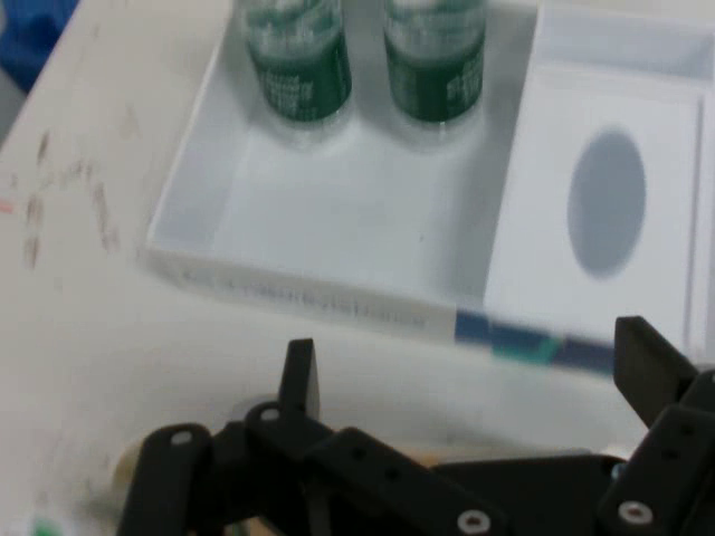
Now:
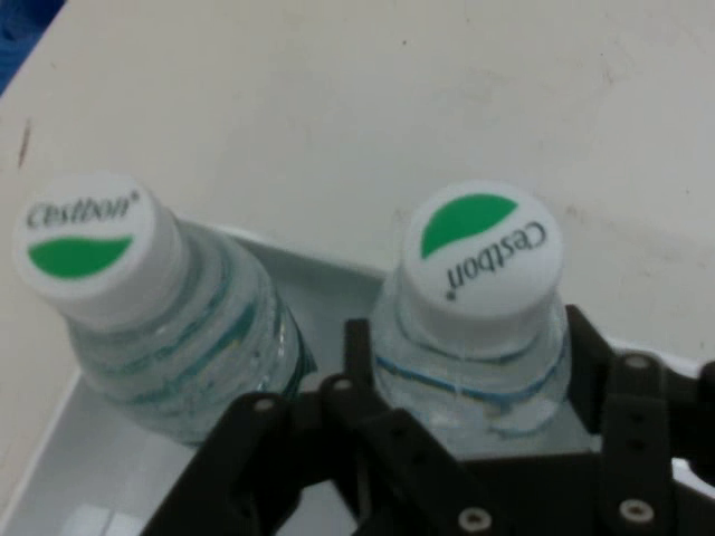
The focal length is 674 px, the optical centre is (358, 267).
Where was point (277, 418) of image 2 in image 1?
on the gripper
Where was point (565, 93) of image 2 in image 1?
out of view
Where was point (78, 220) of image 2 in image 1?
out of view
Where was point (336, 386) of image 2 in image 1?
on the gripper
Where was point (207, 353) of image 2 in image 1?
out of view
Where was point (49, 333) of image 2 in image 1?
[166, 99]
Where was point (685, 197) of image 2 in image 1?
out of view
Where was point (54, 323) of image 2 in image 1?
[167, 93]
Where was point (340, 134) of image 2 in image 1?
out of view
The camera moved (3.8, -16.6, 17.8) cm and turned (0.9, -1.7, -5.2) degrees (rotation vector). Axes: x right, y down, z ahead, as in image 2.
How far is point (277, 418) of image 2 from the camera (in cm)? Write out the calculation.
Same point in image 1: it moves with the camera, so can't triangulate
Depth by eye ≈ 13.4 cm
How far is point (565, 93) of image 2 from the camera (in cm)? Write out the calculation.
Same point in image 1: out of view, so can't triangulate
Depth by eye ≈ 37.5 cm
